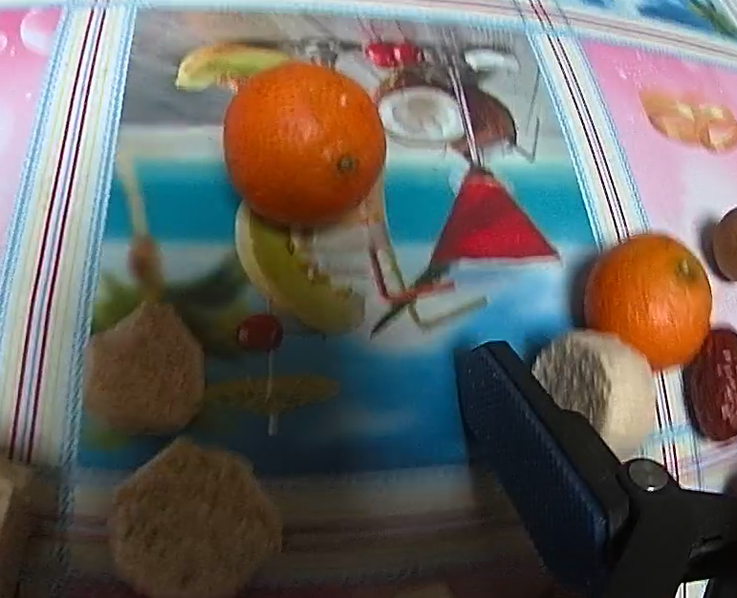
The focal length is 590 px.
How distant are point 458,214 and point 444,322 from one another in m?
0.028

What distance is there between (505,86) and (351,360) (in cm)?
9.5

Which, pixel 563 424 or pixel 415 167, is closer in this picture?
pixel 563 424

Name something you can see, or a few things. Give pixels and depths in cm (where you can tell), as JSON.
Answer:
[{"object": "smaller orange", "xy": [649, 299], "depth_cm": 11.7}, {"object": "red date", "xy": [721, 396]}, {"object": "large orange", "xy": [302, 141], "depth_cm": 10.4}, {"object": "pale round chunk", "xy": [596, 392], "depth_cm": 10.6}]

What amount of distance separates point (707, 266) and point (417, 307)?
3.81 inches

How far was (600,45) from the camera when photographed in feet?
0.604

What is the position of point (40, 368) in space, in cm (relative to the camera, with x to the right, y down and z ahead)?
(-6.3, 1.6, 10.4)

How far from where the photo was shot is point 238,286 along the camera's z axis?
0.398 feet

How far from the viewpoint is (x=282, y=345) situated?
0.119m

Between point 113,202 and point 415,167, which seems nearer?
point 113,202

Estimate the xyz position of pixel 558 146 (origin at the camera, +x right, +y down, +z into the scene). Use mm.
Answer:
(56, -40, 159)

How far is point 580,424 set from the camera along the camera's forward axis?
0.091 meters

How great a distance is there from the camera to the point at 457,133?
0.152 m

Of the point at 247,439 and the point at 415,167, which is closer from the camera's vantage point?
the point at 247,439

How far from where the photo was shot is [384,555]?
0.353ft

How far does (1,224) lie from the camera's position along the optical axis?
0.112m

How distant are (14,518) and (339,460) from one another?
6.0 centimetres

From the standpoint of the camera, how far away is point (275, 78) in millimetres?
107
